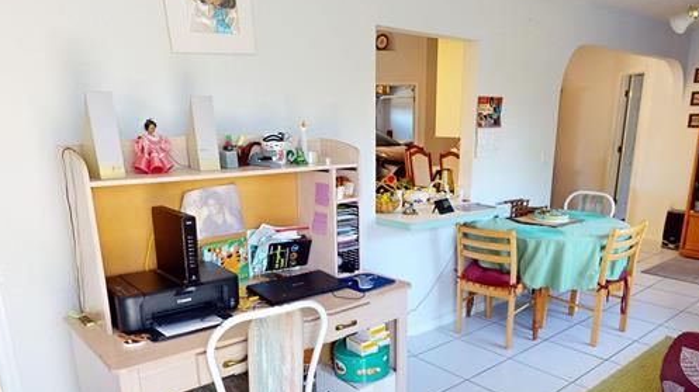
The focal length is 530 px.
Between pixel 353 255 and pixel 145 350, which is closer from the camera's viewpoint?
pixel 145 350

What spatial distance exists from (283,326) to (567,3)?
3.45m

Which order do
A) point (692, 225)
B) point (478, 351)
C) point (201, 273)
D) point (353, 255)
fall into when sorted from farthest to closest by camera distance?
point (692, 225), point (478, 351), point (353, 255), point (201, 273)

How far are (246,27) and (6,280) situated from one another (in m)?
1.42

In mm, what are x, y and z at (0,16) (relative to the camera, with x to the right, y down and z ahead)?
(-1169, -584, 1984)

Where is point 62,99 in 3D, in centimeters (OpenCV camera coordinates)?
(-105, -34, 210)

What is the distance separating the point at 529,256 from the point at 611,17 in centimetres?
235

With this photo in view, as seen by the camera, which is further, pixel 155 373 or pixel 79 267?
pixel 79 267

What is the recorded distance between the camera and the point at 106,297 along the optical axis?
1.87m

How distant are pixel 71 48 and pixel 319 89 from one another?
1097 mm

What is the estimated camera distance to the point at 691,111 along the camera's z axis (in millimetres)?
5505

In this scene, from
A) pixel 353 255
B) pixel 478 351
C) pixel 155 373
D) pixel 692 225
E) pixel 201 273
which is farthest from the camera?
pixel 692 225

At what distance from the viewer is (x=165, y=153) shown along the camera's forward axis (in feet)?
6.77

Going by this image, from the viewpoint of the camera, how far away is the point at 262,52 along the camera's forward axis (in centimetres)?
256

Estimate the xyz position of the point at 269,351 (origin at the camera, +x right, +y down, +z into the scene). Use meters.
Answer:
(-0.26, 0.53, 1.73)

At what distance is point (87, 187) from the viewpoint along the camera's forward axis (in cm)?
181

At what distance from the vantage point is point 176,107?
2.35 metres

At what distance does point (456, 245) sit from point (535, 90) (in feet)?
4.37

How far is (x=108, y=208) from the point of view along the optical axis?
2194mm

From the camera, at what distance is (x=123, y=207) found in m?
2.22

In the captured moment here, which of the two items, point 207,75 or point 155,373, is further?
point 207,75

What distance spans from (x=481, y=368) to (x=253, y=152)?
72.3 inches

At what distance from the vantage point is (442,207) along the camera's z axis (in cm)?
334
